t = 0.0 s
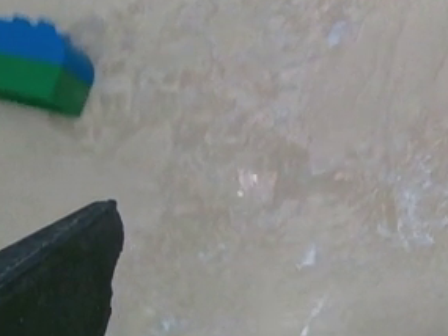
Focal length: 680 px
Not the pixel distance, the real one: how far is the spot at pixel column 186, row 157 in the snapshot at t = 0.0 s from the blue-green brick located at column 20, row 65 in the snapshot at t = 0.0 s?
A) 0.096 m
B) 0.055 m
A
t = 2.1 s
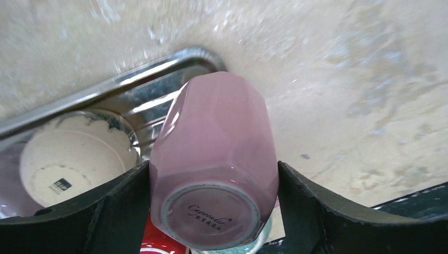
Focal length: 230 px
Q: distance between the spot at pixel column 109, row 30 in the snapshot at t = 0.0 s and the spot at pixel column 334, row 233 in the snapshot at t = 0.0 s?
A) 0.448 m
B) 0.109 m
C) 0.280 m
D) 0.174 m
D
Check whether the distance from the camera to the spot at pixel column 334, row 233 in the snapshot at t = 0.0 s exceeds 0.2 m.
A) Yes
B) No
A
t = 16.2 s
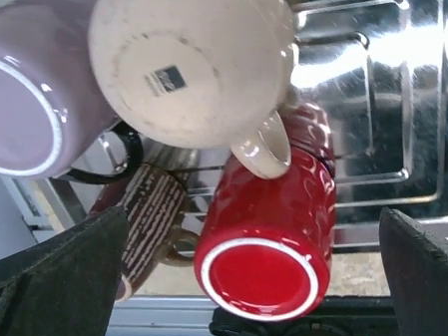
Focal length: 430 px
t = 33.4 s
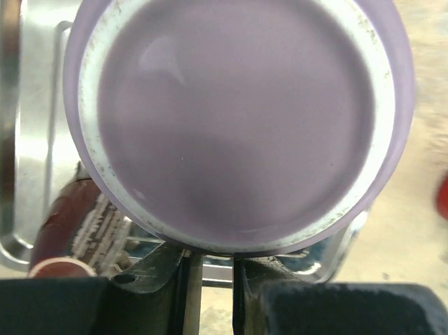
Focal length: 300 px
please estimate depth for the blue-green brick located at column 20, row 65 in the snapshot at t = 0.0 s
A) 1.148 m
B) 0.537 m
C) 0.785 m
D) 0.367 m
D
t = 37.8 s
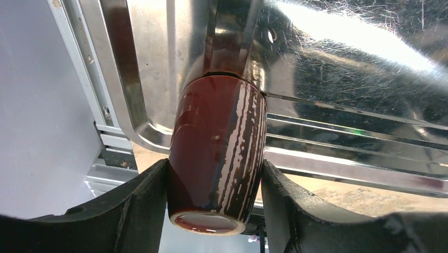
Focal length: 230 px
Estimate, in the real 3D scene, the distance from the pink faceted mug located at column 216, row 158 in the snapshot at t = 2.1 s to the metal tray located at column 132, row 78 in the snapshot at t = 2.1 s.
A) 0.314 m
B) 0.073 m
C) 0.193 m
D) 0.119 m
C
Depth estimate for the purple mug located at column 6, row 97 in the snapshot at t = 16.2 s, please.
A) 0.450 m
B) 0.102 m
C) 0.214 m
C
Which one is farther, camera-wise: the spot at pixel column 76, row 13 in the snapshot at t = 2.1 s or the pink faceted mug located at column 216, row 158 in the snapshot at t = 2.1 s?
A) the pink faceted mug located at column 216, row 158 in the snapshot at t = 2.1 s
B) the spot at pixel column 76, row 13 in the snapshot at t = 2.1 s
B
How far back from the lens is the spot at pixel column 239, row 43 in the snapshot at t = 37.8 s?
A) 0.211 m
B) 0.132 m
B
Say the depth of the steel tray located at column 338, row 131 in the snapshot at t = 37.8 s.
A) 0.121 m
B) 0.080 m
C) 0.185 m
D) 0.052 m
C
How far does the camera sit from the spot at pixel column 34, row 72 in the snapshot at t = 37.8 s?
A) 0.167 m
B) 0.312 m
A
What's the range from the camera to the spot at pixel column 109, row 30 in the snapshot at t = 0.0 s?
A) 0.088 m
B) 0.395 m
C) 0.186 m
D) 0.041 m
B
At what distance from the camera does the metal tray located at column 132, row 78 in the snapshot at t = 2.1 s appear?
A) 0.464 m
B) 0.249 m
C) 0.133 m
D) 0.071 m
B
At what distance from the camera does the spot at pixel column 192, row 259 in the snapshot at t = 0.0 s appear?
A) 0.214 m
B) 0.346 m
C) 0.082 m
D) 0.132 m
B
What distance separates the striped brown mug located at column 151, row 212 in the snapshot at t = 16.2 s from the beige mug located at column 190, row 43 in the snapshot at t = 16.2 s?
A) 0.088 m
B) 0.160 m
B
